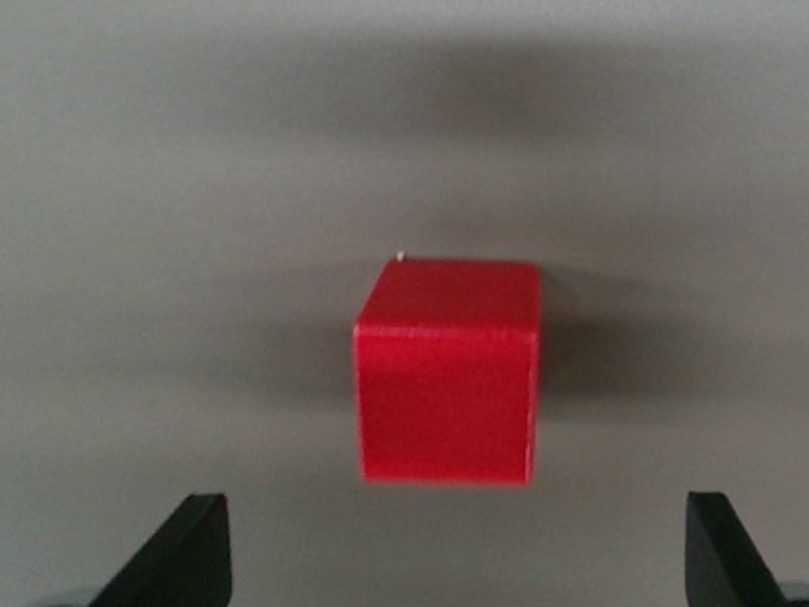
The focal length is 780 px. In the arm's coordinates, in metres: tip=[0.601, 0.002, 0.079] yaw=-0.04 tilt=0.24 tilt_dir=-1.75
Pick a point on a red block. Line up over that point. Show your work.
Red block: pixel (444, 370)
Where the gripper would land: (473, 402)
Offset right in the picture ≈ -0.007 m
Offset up in the picture ≈ 0.010 m
Picture right, in the arm's axes = (cos(yaw), sin(yaw)) = (cos(-0.04), sin(-0.04)) = (0.999, -0.040)
Picture up, in the arm's axes = (-sin(yaw), cos(yaw)) = (0.040, 0.999)
Move = offset right · picture right + offset up · picture up = -0.007 · (0.999, -0.040) + 0.010 · (0.040, 0.999) = (-0.007, 0.010) m
Target = tip + move = (0.601, 0.002) + (-0.007, 0.010) = (0.594, 0.012) m
Length of the move = √((-0.007)² + 0.010²) = 0.012 m
Lined up before the move (within 0.02 m)? 0.012 < 0.02, so yes
